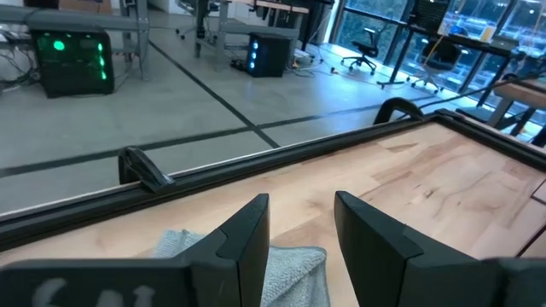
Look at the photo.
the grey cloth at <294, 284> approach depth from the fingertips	8.0 centimeters
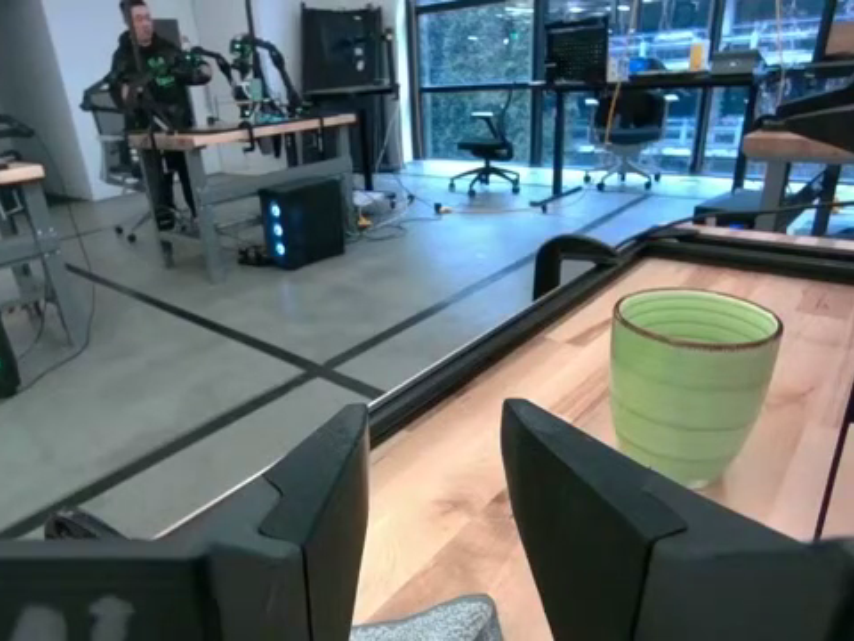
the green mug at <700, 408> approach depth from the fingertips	18.3 centimeters
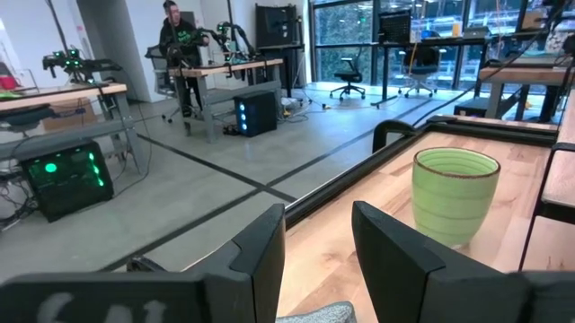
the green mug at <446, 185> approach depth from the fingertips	18.4 centimeters
